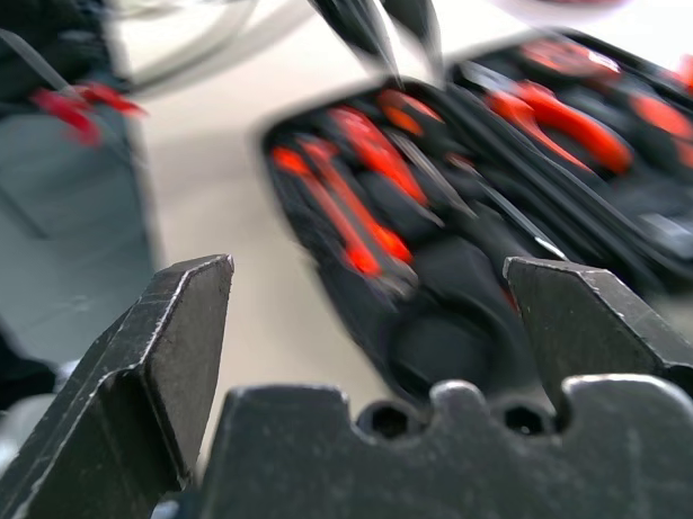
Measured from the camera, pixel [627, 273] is 8.5in away.
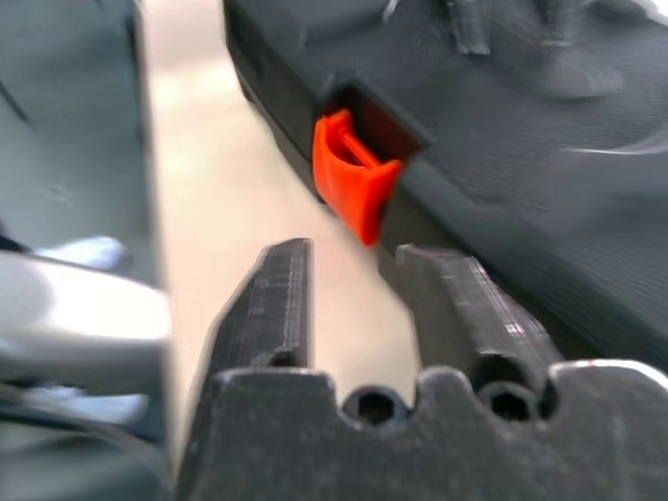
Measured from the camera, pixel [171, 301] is 6.5in away.
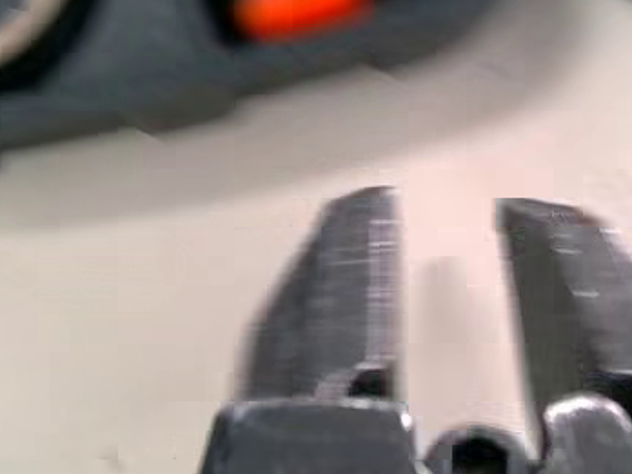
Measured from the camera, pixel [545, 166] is 5.5in away.
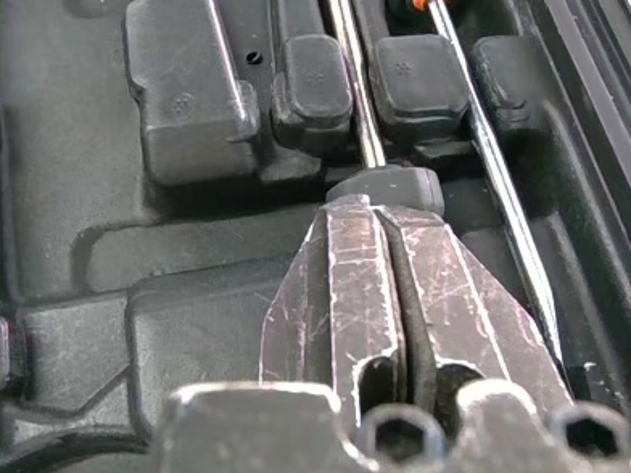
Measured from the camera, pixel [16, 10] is 5.7in away.
